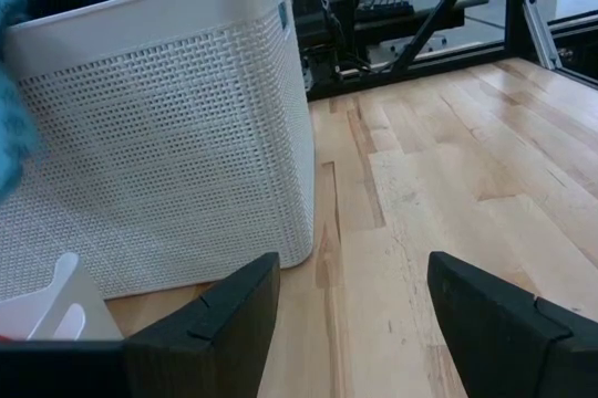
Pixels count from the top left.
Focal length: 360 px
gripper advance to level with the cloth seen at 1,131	0.099 metres.
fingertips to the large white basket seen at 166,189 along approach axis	0.163 metres.
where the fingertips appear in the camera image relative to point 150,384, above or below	Above.
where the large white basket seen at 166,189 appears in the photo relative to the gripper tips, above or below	Above.
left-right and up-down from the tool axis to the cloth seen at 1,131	0.187 metres left, then 0.026 metres up.
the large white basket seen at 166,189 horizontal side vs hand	Left.
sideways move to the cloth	0.187 metres left.
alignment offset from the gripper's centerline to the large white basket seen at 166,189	0.130 metres left, then 0.028 metres down.
